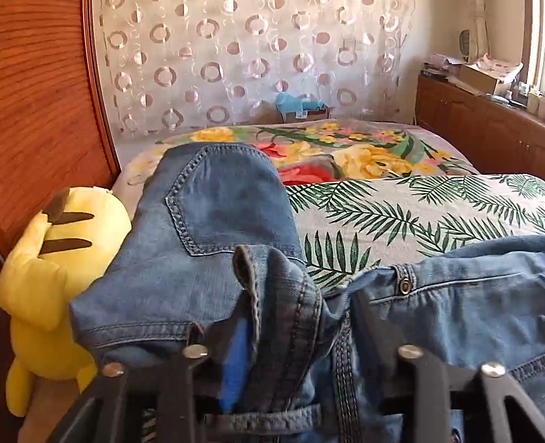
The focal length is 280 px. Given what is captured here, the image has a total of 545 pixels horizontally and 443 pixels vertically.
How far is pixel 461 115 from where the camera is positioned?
148.3cm

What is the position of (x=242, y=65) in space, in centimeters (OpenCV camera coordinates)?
(-22.4, -103.3, 169.3)

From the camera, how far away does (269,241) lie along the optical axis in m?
0.24

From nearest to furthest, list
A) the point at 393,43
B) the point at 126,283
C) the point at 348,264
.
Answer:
the point at 126,283 → the point at 348,264 → the point at 393,43

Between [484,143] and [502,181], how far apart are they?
1.38 m

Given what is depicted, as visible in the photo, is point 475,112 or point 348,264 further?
point 475,112

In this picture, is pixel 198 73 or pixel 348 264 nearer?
pixel 348 264

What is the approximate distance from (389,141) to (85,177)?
1218mm

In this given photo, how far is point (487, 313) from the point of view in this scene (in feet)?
0.50

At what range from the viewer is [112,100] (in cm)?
167.8

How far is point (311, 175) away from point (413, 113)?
1.60m

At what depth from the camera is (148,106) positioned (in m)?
1.75

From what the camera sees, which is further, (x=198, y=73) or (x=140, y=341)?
(x=198, y=73)

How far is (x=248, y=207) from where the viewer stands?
0.883 ft

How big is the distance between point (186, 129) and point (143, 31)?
795 mm

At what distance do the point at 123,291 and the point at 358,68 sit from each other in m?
2.06

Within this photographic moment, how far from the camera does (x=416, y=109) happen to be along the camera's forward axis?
1936 mm

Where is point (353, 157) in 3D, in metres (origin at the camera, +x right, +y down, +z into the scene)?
(0.304, -0.244, 1.030)

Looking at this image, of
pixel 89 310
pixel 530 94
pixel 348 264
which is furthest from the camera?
pixel 530 94

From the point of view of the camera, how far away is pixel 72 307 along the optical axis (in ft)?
0.41

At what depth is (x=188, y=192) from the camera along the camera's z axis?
0.880 ft

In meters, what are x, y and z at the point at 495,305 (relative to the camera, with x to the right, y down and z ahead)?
(0.161, 0.061, 0.154)

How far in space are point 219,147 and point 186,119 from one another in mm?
1758
